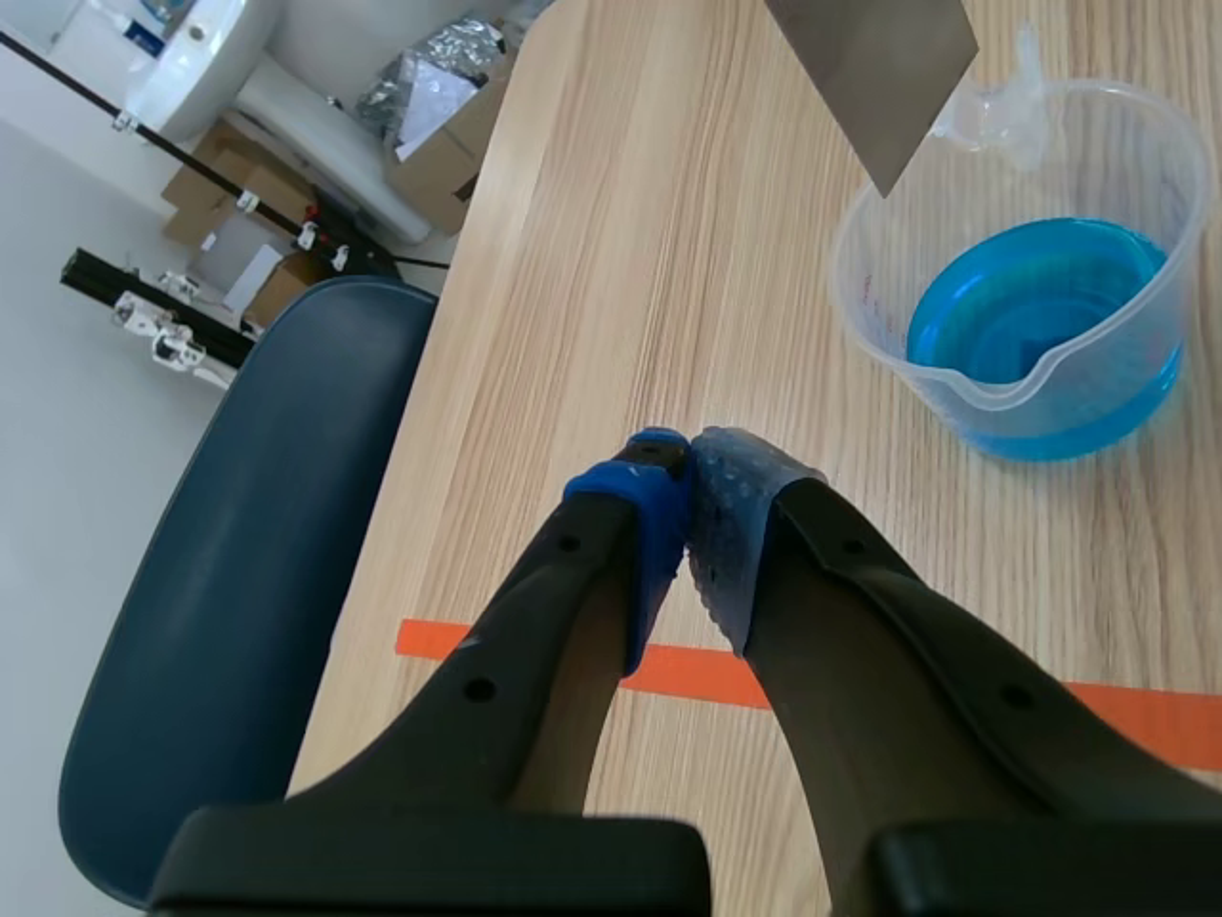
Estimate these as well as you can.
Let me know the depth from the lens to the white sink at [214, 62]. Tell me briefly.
179.2 cm or so.
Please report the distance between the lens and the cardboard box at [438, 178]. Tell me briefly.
203.9 cm or so.
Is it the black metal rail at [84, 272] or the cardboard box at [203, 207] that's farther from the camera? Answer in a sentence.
That's the cardboard box.
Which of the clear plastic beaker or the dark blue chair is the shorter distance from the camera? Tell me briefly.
The clear plastic beaker, by the look of it.
